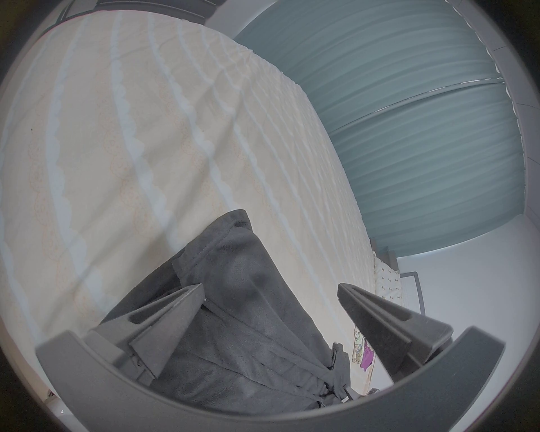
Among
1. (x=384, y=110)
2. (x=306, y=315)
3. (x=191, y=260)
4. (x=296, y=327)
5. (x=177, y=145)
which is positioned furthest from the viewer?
(x=384, y=110)

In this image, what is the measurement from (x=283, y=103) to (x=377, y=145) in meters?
1.175

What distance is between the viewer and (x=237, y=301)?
0.129 meters

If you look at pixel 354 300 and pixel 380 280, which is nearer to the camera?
pixel 354 300

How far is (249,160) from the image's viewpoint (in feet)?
0.705

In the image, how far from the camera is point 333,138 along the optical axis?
4.082 ft

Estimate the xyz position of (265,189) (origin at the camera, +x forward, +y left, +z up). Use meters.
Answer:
(0.226, 0.007, 0.042)

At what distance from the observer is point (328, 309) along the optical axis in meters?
0.294

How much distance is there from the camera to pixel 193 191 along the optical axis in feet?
0.453

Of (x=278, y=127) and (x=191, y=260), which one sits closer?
(x=191, y=260)

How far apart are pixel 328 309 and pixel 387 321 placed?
1.027 ft

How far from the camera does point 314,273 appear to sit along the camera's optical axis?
0.276m

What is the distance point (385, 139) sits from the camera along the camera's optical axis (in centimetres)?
101.3

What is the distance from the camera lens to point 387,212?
1.319 metres

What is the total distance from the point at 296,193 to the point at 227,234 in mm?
197

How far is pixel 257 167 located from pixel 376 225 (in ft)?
5.795

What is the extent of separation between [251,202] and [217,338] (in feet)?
0.524

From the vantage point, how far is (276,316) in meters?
0.151

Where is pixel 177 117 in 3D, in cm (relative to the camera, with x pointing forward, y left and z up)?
(13.4, 10.9, 11.6)

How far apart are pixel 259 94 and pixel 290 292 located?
0.448m

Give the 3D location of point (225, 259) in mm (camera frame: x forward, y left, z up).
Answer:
(132, 42, -41)

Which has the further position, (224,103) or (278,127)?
(278,127)

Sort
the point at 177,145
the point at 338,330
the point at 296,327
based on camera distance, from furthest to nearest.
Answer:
the point at 338,330, the point at 296,327, the point at 177,145
